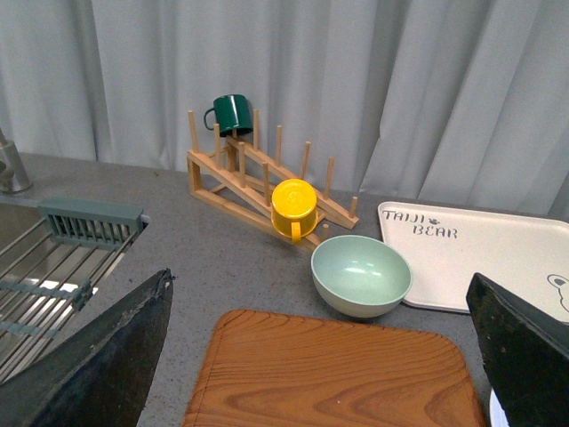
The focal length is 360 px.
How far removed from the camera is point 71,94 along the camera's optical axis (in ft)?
2.45

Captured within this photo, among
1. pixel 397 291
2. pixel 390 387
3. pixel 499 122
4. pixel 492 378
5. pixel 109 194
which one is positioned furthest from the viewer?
pixel 109 194

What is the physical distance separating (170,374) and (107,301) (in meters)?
0.16

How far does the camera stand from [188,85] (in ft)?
2.32

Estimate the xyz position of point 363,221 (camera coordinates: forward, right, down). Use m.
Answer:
(0.678, 0.151, 0.006)

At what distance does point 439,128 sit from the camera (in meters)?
0.69

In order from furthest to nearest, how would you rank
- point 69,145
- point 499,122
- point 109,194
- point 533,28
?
point 69,145, point 109,194, point 499,122, point 533,28

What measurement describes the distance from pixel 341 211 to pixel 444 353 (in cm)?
30.4

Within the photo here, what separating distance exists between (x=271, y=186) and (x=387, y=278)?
321mm

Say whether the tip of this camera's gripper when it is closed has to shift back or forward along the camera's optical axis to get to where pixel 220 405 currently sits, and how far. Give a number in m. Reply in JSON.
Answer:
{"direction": "forward", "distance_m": 0.258}

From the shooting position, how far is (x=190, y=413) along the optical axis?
352mm

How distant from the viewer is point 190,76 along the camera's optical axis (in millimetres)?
699

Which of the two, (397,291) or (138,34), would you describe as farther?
(138,34)

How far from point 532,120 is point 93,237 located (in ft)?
2.83

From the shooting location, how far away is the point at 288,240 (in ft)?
2.00

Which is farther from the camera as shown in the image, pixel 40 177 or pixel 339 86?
pixel 40 177

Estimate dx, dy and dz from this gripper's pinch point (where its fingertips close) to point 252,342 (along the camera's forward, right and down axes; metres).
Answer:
(0.320, -0.047, 0.129)

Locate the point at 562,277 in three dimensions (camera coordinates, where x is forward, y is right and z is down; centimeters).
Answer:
(57.5, 45.5, 9.5)

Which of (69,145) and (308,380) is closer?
(308,380)

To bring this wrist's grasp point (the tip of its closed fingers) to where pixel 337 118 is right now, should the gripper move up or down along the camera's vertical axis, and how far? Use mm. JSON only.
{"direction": "up", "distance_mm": 211}

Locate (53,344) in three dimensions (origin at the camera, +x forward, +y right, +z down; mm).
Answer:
(421, -276, 151)

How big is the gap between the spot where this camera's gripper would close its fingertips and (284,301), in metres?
0.41

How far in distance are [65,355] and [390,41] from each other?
27.17 inches

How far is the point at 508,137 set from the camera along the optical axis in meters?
0.67

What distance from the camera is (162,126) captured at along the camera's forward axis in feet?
2.56

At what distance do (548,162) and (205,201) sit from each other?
0.68 meters

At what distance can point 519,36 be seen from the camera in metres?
0.57
